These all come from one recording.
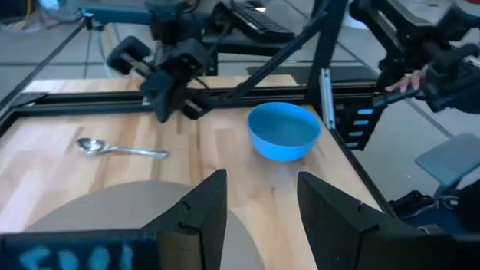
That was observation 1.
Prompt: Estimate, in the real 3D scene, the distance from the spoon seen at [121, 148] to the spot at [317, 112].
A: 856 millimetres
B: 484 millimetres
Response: B

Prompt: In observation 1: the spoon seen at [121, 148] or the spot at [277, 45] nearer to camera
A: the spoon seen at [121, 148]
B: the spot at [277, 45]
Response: A

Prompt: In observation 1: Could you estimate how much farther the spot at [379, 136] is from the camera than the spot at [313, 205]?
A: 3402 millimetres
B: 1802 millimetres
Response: B

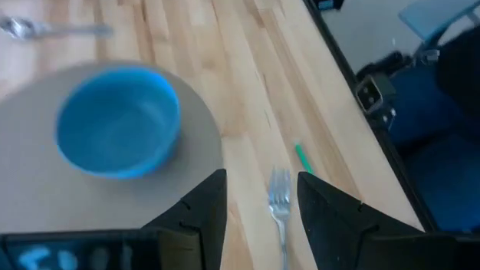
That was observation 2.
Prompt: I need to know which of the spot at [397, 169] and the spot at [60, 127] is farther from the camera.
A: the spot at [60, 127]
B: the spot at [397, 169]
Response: B

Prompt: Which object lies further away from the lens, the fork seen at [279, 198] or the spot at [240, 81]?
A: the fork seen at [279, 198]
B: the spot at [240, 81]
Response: B

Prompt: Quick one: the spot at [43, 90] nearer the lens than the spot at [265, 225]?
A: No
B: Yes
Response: A

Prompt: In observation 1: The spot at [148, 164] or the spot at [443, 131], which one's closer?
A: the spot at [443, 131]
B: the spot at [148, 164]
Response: B

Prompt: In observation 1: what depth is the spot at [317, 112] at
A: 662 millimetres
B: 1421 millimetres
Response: A

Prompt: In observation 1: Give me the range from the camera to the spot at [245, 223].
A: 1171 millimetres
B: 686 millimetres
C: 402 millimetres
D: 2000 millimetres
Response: C

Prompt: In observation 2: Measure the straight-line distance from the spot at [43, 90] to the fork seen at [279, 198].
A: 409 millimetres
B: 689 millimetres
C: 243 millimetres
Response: A

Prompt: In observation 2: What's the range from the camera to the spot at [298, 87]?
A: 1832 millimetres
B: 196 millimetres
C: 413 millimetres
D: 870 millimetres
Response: C

